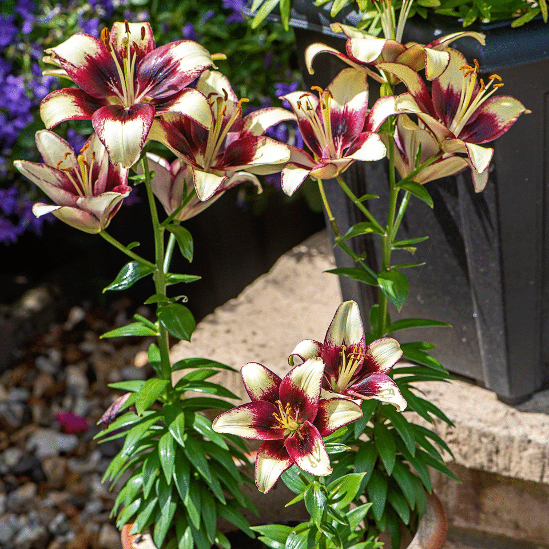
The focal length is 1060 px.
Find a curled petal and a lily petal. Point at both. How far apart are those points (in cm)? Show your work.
Curled petal: pixel (250, 421), depth ≈ 83.4 cm
Lily petal: pixel (342, 335), depth ≈ 87.8 cm
Difference in the image plane ≈ 10.0 cm
Depth difference = 87.8 - 83.4 = 4.4 cm
Total distance = √(difference in the image plane² + depth difference²) = √(10.0² + 4.4²) = 10.9 cm
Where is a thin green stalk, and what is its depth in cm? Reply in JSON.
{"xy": [158, 271], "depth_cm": 96.1}
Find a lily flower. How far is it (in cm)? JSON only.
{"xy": [389, 52], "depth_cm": 90.7}
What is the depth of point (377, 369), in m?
0.873
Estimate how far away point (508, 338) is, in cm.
115.6
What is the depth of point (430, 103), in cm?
90.6
